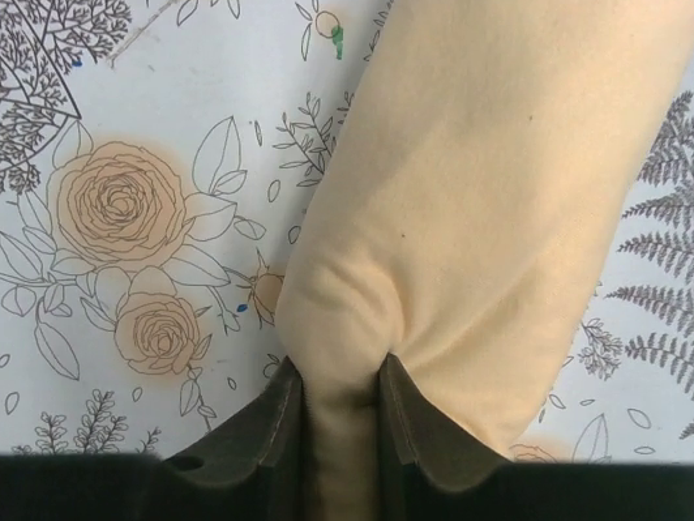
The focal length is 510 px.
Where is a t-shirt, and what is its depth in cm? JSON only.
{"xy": [505, 179], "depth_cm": 12.8}
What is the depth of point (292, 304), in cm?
13.1
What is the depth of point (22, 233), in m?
0.154
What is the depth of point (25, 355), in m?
0.156
